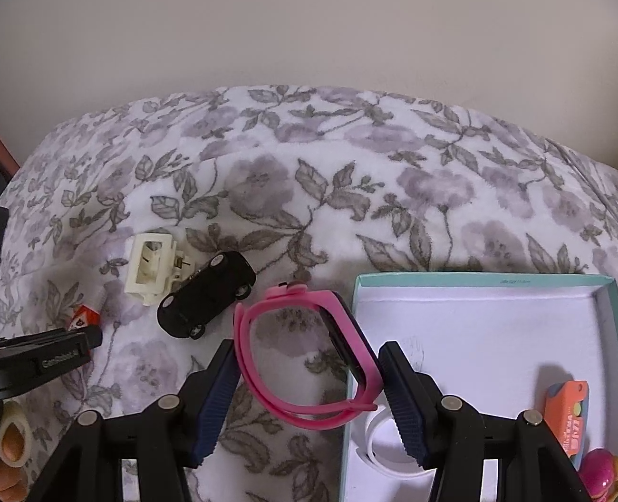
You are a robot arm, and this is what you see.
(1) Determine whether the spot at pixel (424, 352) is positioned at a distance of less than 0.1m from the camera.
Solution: No
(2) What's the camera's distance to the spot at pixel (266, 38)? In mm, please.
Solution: 300
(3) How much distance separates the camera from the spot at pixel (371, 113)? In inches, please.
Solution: 11.3
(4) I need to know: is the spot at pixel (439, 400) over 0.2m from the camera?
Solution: No
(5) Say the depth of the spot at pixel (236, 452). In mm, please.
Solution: 144
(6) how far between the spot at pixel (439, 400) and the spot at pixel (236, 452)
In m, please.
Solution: 0.136
